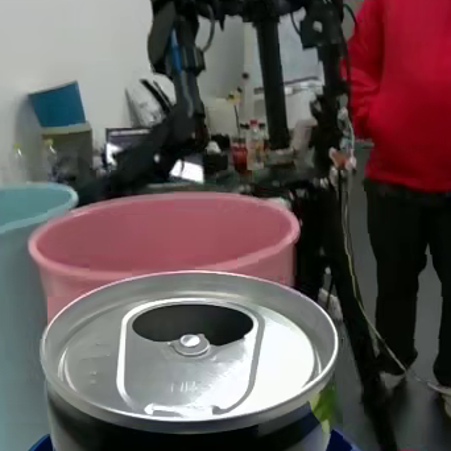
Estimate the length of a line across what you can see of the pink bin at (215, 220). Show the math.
Actual span ≈ 14.7 cm
Edge pixels: (38, 265), (298, 228)
Span in the image = √((298 − 38)² + (265 − 228)²) = 263 px
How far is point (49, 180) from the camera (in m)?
1.998
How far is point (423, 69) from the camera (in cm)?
127.6
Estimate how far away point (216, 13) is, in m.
0.654
